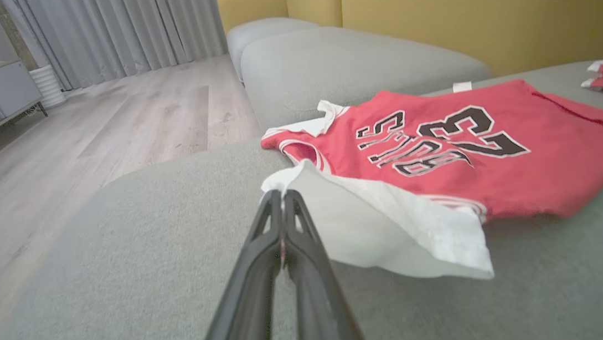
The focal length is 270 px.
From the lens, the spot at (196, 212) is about 0.3 metres away.
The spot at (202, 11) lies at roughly 3.0 metres from the camera.
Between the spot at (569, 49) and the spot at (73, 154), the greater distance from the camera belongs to the spot at (73, 154).
